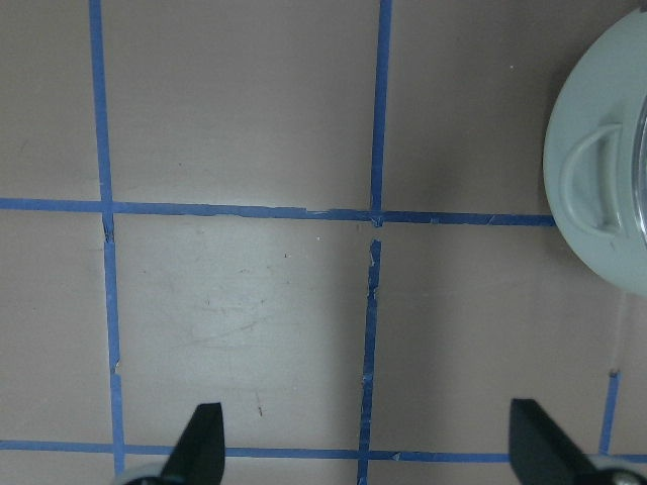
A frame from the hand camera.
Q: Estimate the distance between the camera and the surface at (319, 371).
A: About 447 millimetres
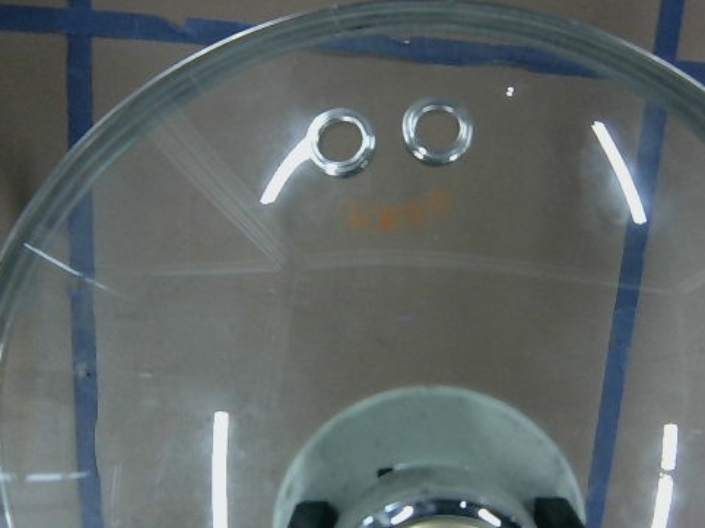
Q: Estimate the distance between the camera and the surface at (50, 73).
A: About 278 millimetres
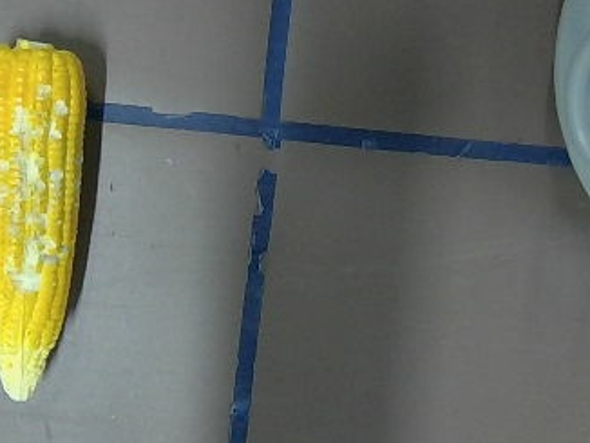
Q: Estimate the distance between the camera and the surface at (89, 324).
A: About 454 millimetres
